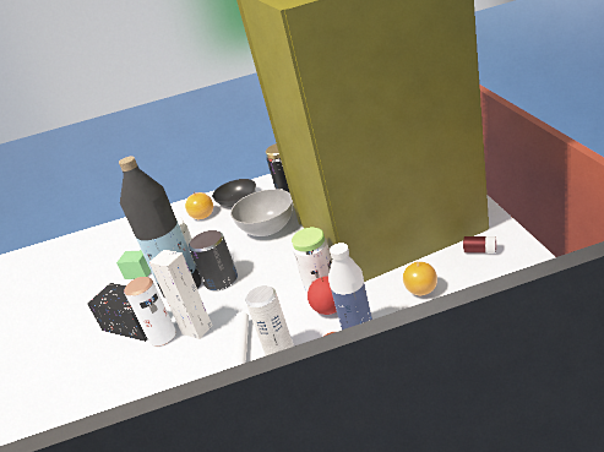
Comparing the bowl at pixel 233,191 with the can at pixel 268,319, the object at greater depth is the bowl.
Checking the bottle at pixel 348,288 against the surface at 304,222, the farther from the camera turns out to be the surface at 304,222.
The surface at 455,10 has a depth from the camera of 939 mm.
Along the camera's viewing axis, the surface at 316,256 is 1080 mm out.
